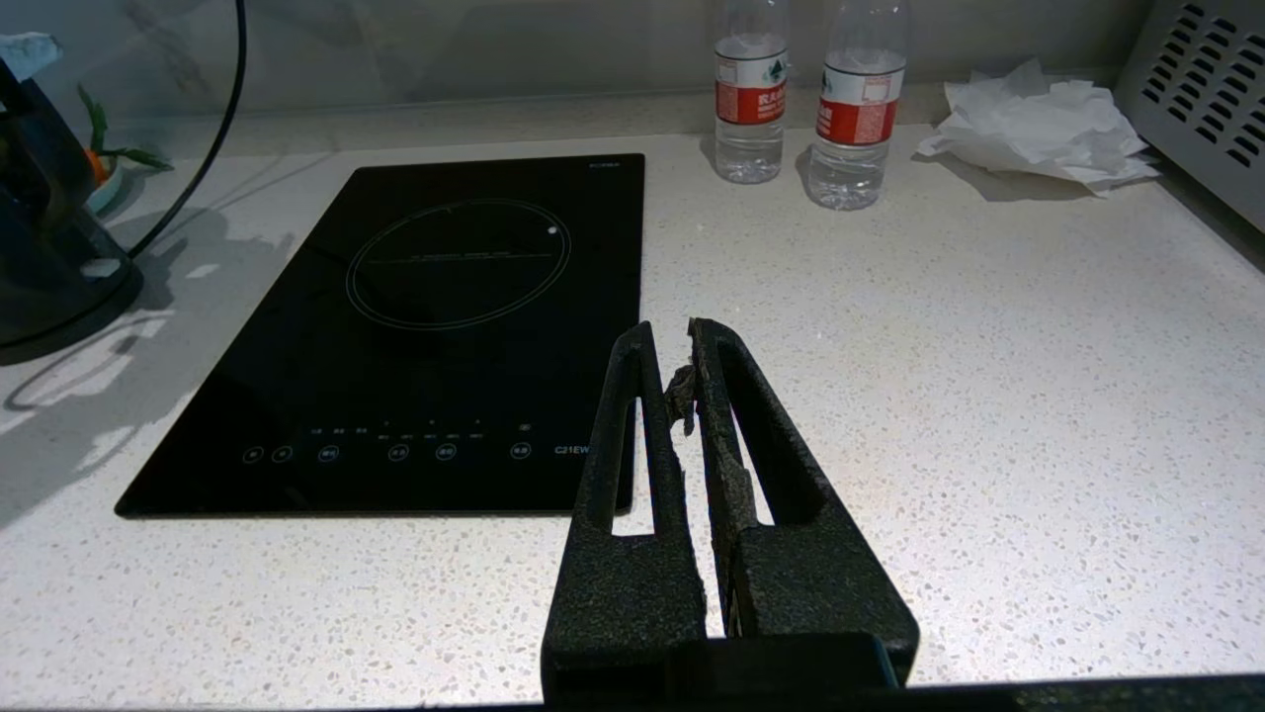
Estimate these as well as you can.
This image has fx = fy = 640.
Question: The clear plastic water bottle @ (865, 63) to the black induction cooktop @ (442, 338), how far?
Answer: It's about 0.381 meters.

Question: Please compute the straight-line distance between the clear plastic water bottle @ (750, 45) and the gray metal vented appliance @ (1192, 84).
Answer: About 0.368 meters, straight-line.

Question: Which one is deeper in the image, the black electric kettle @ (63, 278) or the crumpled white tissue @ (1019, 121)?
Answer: The crumpled white tissue is further away.

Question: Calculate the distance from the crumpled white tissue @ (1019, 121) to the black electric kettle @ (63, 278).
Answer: roughly 0.817 meters

